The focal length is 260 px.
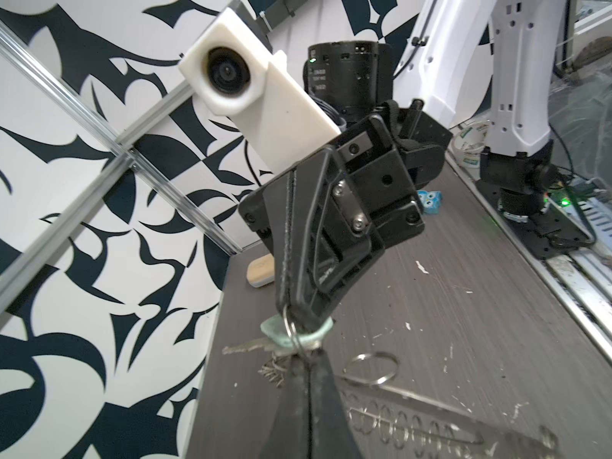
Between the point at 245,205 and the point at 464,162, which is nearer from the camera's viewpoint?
the point at 245,205

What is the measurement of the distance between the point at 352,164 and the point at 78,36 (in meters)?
0.715

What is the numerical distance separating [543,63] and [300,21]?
443mm

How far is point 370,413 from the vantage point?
16.12 inches

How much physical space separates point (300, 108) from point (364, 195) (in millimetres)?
58

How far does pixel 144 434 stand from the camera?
52.4cm

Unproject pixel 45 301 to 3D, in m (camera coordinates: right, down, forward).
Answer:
(-0.458, 0.117, 0.458)

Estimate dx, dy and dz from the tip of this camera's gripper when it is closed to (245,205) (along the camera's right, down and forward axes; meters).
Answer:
(-0.037, -0.061, 0.063)

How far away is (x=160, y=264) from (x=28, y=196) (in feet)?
0.926

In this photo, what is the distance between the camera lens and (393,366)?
43.0 cm

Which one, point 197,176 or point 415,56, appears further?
point 197,176

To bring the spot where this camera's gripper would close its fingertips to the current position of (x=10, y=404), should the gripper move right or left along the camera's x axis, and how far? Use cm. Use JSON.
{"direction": "left", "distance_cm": 43.5}

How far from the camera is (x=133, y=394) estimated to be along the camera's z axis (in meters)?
0.530

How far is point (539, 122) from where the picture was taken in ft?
1.089

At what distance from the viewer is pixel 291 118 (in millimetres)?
141

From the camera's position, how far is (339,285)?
115 millimetres

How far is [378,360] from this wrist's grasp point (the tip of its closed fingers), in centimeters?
40.8

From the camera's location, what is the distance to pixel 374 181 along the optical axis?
0.147 m

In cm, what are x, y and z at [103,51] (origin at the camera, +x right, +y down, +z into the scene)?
(-43.8, -36.1, 54.1)

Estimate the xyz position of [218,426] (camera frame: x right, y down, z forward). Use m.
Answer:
(-0.178, 0.373, 0.538)

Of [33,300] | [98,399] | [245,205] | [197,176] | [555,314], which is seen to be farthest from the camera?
[197,176]

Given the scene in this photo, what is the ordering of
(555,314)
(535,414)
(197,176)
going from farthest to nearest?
(197,176) → (555,314) → (535,414)

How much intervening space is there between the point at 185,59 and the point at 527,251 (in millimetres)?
533

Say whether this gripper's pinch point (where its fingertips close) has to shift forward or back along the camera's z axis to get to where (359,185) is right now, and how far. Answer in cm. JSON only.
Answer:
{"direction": "forward", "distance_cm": 5.2}

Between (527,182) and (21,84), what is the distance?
3.129 ft

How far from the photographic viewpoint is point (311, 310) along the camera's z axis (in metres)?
0.091

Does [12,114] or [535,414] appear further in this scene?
[12,114]
